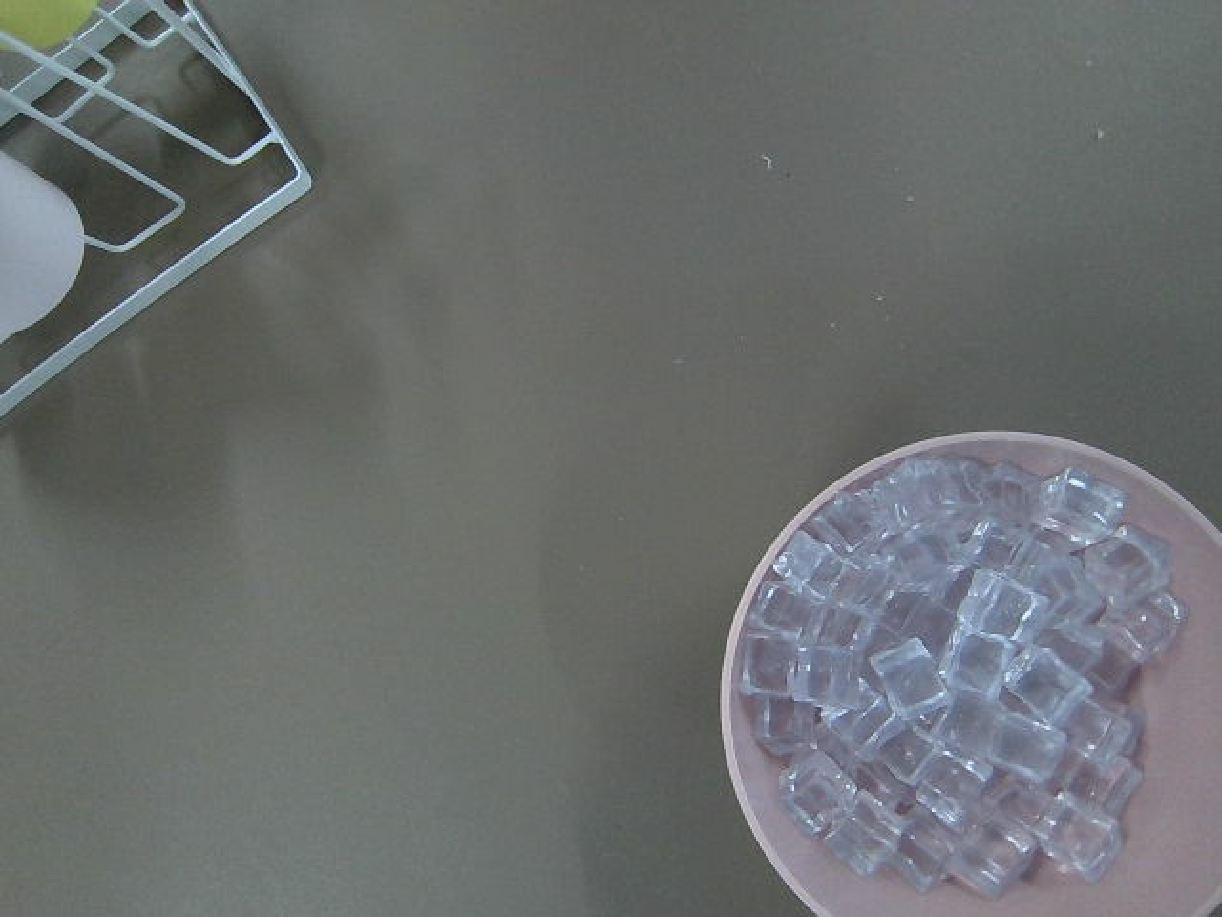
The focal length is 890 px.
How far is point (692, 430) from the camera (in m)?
0.425
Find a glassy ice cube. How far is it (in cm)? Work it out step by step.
Location: (1079, 505)
Endpoints: (1041, 485), (1115, 526)
Size in pixels = √((1115 − 1041)² + (526 − 485)²) = 85 px
Actual size ≈ 3.1 cm
Depth = focal length × actual size / size in pixels = 890 × 3.1 / 85 = 32.5 cm
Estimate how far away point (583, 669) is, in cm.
42.4
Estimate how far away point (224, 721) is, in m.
0.436
